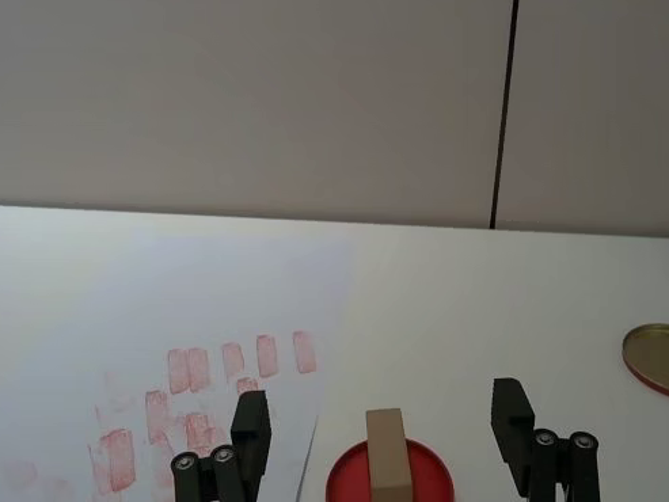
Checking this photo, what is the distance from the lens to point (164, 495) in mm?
282

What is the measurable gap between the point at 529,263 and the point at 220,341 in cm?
25.4

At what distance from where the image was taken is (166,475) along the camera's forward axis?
0.292 m

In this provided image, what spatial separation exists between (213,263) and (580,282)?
0.300 meters

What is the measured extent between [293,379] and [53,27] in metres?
0.357

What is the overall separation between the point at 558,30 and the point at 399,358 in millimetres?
267

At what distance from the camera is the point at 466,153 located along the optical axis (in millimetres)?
455

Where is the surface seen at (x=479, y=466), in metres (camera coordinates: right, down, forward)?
(0.080, 0.118, 0.285)

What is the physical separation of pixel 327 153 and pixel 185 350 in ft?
0.690

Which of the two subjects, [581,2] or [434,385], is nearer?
[434,385]

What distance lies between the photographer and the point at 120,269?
0.459 meters

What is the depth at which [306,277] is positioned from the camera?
43.8cm

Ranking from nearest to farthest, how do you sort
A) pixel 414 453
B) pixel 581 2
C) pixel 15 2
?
pixel 414 453 → pixel 581 2 → pixel 15 2

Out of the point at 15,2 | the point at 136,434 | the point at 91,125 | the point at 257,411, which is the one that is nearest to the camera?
the point at 257,411

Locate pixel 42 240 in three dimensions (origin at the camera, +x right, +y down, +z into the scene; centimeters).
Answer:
(-26.7, -0.9, 50.3)

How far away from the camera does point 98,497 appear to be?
0.285 meters

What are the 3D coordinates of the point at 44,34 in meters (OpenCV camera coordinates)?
(-0.243, -0.182, 0.464)

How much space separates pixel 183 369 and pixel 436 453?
174 mm

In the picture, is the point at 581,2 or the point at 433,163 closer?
the point at 581,2

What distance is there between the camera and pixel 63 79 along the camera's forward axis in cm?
48.4

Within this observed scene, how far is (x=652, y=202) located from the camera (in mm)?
447

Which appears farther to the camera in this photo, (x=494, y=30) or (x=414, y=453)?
(x=494, y=30)

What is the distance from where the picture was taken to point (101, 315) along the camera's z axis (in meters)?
0.411
